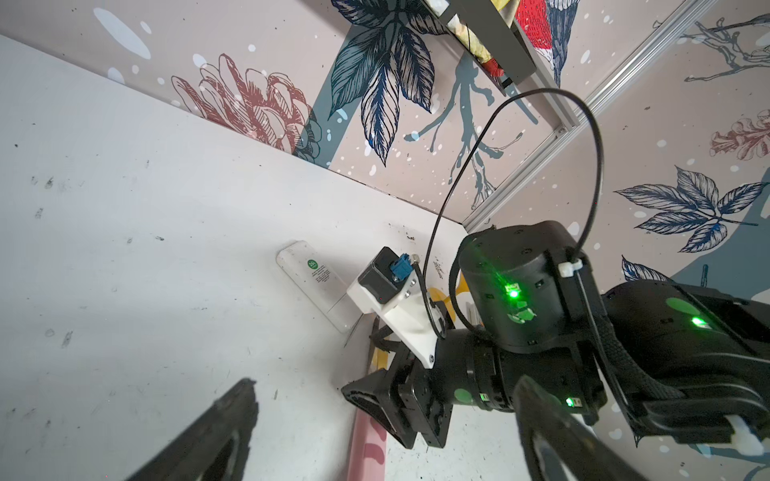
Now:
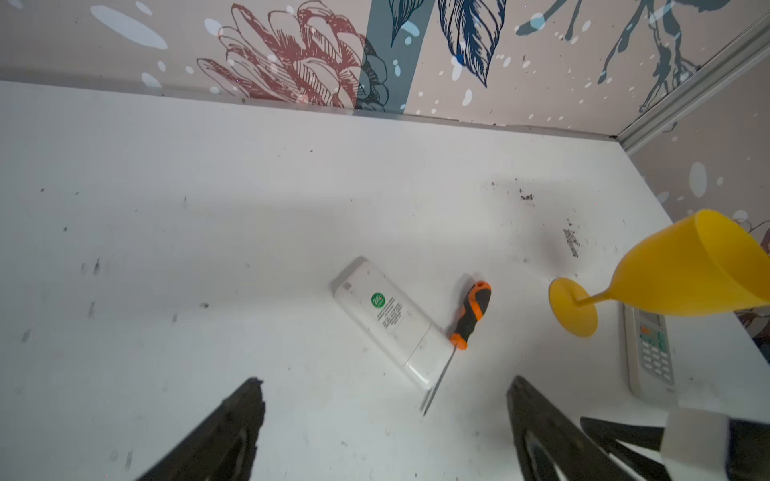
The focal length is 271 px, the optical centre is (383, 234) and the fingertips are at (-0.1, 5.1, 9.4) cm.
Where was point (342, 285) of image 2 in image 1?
[284, 250]
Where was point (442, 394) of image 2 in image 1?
[357, 336]
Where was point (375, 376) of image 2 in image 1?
[305, 318]
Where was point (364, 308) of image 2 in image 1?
[302, 266]
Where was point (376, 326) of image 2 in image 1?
[310, 280]
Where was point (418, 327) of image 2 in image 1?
[341, 287]
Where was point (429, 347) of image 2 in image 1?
[349, 301]
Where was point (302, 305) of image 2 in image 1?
[248, 259]
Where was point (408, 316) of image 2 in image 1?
[335, 279]
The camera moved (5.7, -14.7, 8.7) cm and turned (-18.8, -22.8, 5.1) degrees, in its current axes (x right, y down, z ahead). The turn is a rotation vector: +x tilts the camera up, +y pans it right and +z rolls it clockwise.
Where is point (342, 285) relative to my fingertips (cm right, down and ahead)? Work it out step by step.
In image 1: (284, 250)
Lens distortion: small
With the camera's turn undone = (284, 250) rotated by (18.8, 22.8, -5.1) degrees = (393, 164)
Shift in y = 164 - 285 = -121 px
Pixels from centre = 164 - 234 = -70 px
Depth = (focal length × move down - pixels from centre × move ahead) / shift = (271 × (-14.7) - (-70) × 8.7) / (-121) = (-3983.7 - (-609)) / (-121) = -3374.7 / (-121) = 27.9 cm
Right of the camera ≈ -4.2 cm
Down from the camera ≈ 4.9 cm
Offset = (right, down, depth) - fingertips = (-4.2, 4.9, 27.9) - (-0.1, 5.1, 9.4) = (-4.1, -0.2, 18.5) cm
Between the fingers? no
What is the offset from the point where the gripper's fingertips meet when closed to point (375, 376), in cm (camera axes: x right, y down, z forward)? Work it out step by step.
In image 1: (305, 318)
Lens distortion: small
With the camera's turn undone = (305, 318) rotated by (18.8, 22.8, -5.1) degrees = (420, 226)
Shift in y = 226 - 376 = -150 px
Pixels from centre = 226 - 234 = -8 px
Depth = (focal length × move down - pixels from centre × move ahead) / shift = (271 × (-14.7) - (-8) × 8.7) / (-150) = (-3983.7 - (-69.6)) / (-150) = -3914.1 / (-150) = 26.1 cm
Right of the camera ≈ -0.7 cm
Down from the camera ≈ 12.8 cm
Offset = (right, down, depth) - fingertips = (-0.7, 12.8, 26.1) - (-0.1, 5.1, 9.4) = (-0.6, 7.7, 16.7) cm
Between the fingers? no
